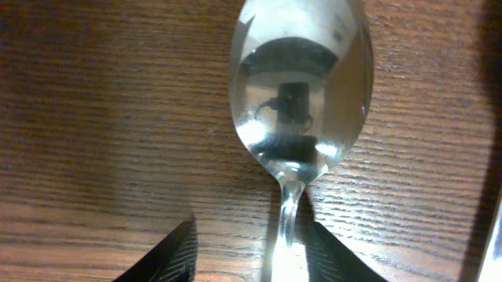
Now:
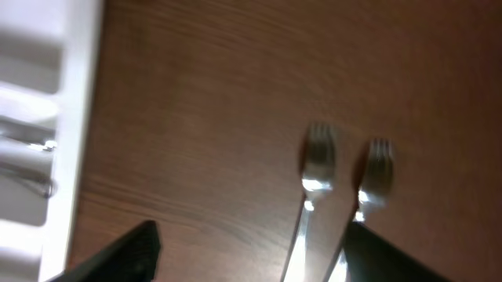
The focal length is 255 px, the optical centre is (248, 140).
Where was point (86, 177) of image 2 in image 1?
out of view
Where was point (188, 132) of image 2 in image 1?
[153, 32]
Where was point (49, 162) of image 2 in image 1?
out of view
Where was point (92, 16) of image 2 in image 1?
out of view
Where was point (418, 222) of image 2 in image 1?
out of view
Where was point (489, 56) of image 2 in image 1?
out of view
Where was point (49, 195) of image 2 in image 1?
out of view
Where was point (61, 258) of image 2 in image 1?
out of view
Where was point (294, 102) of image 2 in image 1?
out of view
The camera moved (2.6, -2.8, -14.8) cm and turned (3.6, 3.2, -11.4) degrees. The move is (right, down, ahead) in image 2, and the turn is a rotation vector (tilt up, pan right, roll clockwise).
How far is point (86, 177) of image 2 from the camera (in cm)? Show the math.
Match in image 1: out of view, so can't triangulate
Depth ≈ 23.3 cm
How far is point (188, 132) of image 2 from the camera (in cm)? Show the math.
Match in image 1: (153, 32)
Lens distortion: small
With the camera's turn undone = (153, 32) rotated by (-3.6, -3.2, 11.4) degrees = (161, 31)
Disparity in y = 31 − 132 = -101 px
Pixels from centre = 31 − 140 = -109 px
Depth = (focal length × move down − pixels from centre × move ahead) / disparity = (255 × (-2.8) − (-109) × (-14.8)) / (-101) = (-714 − 1613.2) / (-101) = -2327.2 / (-101) = 23.0 cm
